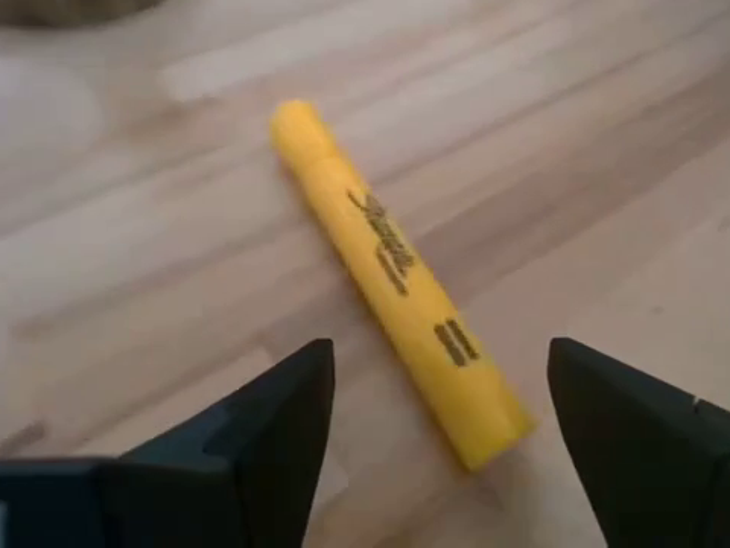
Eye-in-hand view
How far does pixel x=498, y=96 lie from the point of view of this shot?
About 18 centimetres.
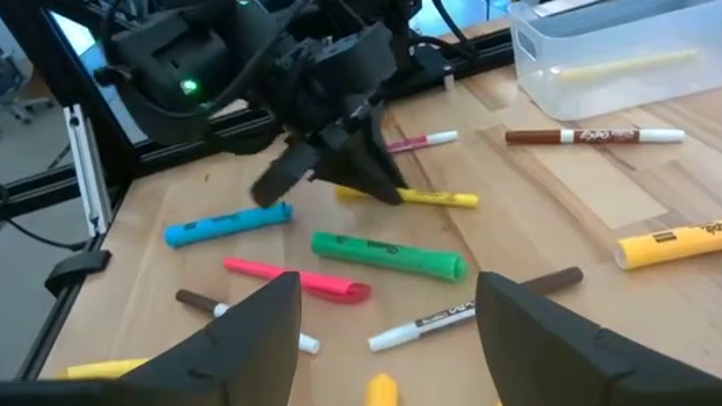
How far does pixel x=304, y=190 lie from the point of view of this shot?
About 43 centimetres.
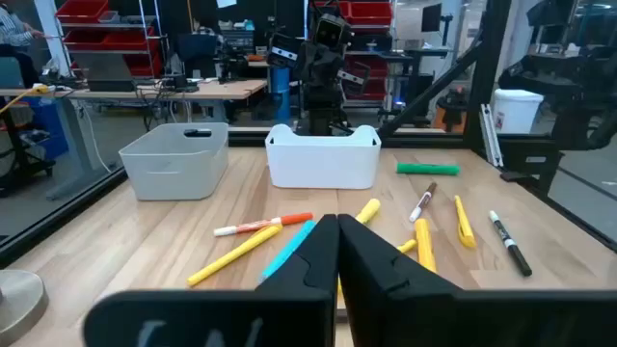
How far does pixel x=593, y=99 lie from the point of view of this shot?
About 70 centimetres.
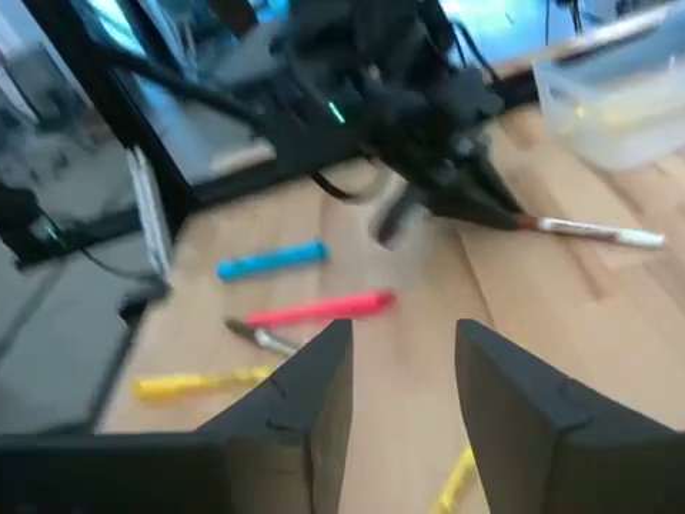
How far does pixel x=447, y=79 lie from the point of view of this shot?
About 36 centimetres.
